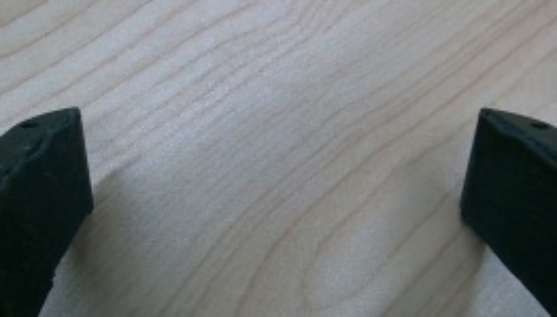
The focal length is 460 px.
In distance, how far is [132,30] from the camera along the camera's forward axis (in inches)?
4.52

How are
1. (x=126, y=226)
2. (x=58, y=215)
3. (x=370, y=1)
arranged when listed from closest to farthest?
(x=58, y=215)
(x=126, y=226)
(x=370, y=1)

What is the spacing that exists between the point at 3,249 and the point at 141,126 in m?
0.049

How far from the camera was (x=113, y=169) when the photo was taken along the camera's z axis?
0.101 metres

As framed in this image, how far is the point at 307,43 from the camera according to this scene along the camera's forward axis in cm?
11.8

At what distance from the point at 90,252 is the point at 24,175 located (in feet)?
0.107

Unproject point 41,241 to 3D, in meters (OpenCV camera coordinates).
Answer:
(-0.037, 0.013, 0.070)

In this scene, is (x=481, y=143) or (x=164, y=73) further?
(x=164, y=73)

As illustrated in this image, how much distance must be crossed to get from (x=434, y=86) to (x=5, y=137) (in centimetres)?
9.5

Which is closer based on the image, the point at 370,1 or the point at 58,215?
the point at 58,215

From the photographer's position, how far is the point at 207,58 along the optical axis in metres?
0.114

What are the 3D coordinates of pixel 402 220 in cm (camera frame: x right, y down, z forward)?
(2.7, 1.3, 10.3)

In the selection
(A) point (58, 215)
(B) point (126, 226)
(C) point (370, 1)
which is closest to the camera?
(A) point (58, 215)

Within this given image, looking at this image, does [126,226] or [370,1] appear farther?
[370,1]

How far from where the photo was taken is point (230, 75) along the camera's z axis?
0.368 feet

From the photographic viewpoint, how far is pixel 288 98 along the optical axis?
0.111 m

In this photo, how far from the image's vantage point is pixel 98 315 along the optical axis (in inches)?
3.52

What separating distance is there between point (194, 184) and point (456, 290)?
2.32 inches

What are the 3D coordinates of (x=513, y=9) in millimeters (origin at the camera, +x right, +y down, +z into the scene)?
(63, -40, 128)

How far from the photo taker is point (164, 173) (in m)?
0.102

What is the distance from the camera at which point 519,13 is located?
0.417 ft
